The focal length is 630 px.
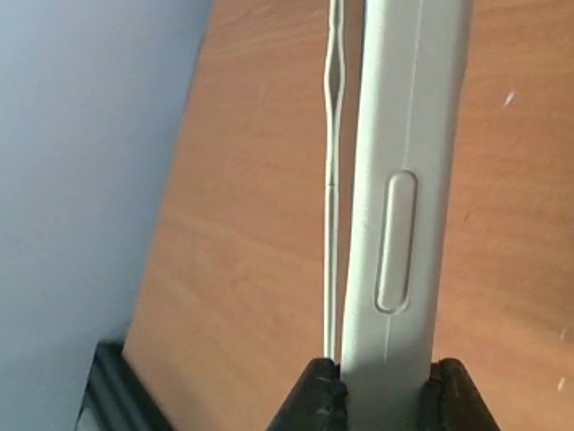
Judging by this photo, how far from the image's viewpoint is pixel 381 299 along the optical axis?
7.9 cm

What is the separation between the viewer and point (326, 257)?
33.5 centimetres

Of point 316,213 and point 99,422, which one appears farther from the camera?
point 99,422

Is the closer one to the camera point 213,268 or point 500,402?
point 500,402

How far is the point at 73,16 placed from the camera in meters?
0.625

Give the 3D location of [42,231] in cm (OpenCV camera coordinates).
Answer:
(-23.4, 1.4, 65.2)

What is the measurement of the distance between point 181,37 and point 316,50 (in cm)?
31.0

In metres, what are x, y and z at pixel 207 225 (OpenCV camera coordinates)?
(-0.060, 0.007, 0.502)

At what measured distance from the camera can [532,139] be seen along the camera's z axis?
23.3 centimetres

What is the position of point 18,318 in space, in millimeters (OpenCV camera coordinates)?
(-257, 99, 660)

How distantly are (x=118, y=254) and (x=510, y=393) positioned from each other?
527 mm

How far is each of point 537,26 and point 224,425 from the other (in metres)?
0.306

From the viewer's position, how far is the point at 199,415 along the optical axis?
0.452 m

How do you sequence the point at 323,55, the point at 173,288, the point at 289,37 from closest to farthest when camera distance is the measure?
the point at 323,55 → the point at 289,37 → the point at 173,288

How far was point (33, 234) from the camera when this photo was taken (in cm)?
65.0

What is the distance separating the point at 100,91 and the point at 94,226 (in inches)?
5.37

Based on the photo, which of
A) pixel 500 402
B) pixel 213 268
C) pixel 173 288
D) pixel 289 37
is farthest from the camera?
pixel 173 288

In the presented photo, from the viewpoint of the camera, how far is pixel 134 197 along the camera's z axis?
0.682 m

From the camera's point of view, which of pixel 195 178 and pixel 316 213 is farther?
pixel 195 178

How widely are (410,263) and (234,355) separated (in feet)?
1.176

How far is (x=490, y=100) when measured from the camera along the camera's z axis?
0.840 ft

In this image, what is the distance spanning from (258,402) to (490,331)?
7.31 inches

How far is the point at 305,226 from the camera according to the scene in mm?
373
